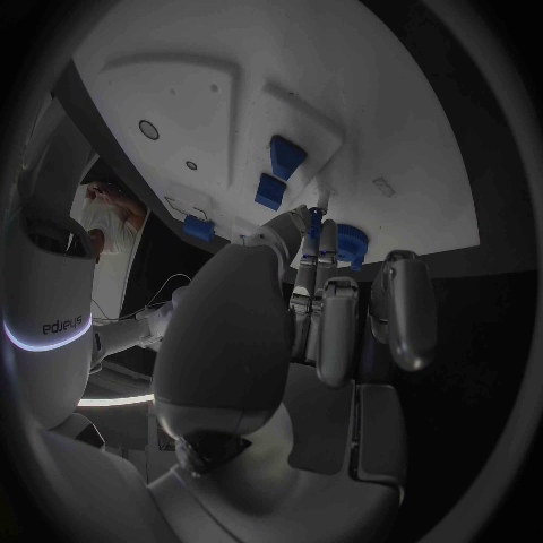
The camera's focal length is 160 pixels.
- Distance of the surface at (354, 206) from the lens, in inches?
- approximately 4.7 inches
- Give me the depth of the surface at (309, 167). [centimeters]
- approximately 9.3 centimeters
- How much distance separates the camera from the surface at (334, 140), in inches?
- approximately 2.7 inches
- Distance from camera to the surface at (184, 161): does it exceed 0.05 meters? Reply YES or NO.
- YES
